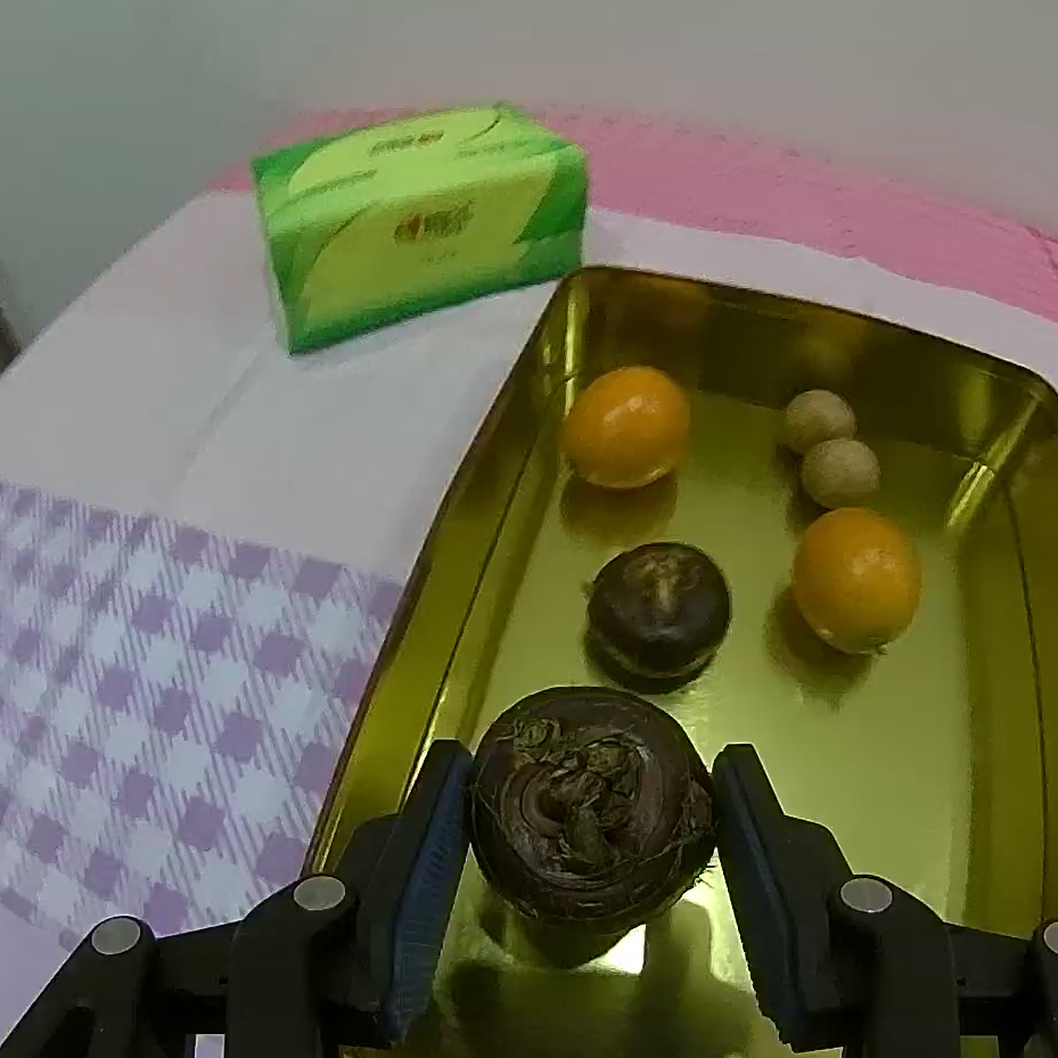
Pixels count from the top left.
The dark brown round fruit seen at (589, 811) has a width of thirty-eight millimetres.
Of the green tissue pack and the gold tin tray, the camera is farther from the green tissue pack.
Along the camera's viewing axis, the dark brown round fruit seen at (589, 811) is ninety-nine millimetres out.
